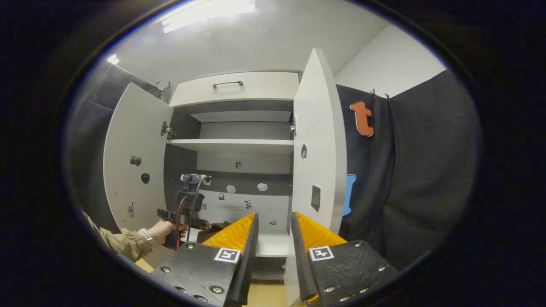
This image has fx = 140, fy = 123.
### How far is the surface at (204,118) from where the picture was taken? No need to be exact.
about 62 cm

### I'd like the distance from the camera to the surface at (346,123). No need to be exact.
about 68 cm

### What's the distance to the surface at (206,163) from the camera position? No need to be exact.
about 68 cm

